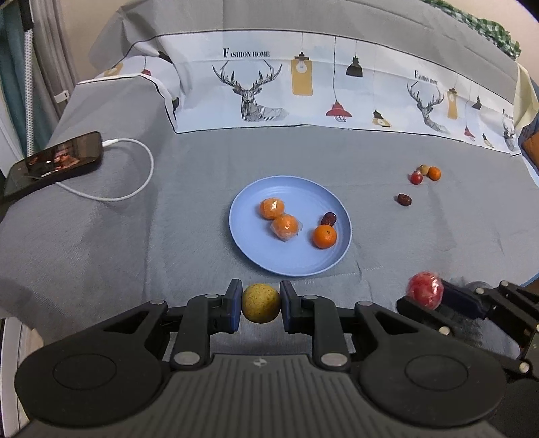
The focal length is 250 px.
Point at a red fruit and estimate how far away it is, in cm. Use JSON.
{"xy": [425, 288], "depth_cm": 14.9}
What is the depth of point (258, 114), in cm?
61.5
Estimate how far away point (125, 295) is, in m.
0.257
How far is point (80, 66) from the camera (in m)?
0.639
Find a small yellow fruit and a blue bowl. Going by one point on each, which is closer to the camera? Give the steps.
Small yellow fruit: pixel (261, 300), depth ≈ 12.3 cm
Blue bowl: pixel (307, 201), depth ≈ 44.4 cm
Compare the depths: 12.3 < 44.4
Answer: small yellow fruit
